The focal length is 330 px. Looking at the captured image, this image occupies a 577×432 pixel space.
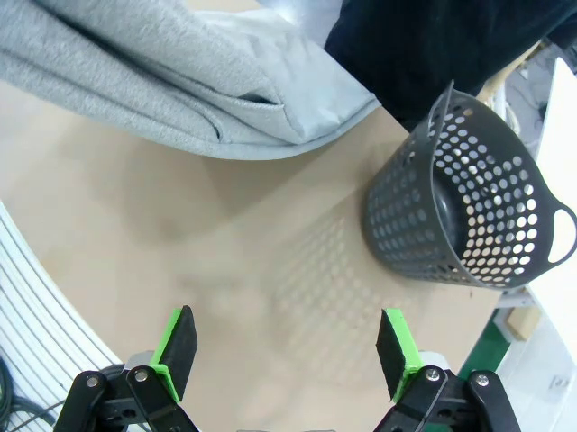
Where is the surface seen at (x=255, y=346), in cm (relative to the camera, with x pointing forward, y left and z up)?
(41.7, 4.5, -16.4)

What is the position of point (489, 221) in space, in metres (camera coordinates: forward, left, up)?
(0.473, -0.333, 0.005)

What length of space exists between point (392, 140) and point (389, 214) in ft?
0.668

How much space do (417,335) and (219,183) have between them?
0.389 metres

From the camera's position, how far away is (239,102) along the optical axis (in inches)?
9.49

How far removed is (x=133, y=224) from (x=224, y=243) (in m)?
0.130

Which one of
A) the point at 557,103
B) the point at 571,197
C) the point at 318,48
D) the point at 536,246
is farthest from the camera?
the point at 557,103

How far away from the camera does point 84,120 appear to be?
418mm

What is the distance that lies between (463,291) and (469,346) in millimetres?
106

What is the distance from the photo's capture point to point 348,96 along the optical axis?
0.534 meters

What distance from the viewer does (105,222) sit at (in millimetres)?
400

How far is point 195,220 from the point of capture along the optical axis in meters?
0.432

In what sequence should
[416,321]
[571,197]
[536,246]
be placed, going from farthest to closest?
[571,197]
[416,321]
[536,246]

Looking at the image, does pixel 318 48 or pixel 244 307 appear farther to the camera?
pixel 318 48

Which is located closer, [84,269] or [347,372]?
[84,269]

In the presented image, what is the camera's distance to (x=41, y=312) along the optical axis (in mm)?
350

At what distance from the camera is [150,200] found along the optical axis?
0.422 meters

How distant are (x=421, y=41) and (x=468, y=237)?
13.43 inches

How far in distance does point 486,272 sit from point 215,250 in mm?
398

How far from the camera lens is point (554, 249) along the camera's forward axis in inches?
24.69

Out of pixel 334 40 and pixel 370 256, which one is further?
pixel 334 40

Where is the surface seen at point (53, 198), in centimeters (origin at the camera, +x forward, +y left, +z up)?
(38.5, 34.1, 3.8)

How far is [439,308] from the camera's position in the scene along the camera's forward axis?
0.499m
